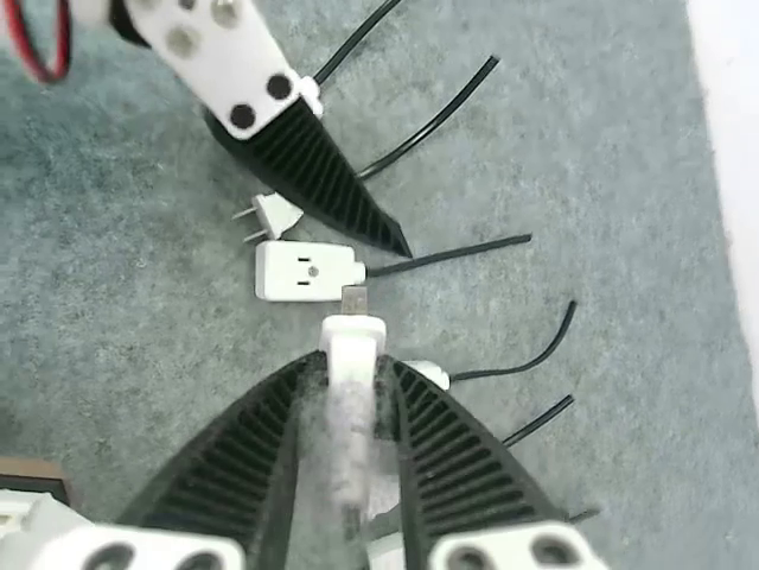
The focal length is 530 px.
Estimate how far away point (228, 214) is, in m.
0.276
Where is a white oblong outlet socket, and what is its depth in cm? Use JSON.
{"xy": [303, 271], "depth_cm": 27.3}
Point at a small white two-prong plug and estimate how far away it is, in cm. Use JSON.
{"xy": [352, 344], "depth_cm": 12.4}
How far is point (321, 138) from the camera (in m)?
0.140
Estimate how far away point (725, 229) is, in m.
0.457
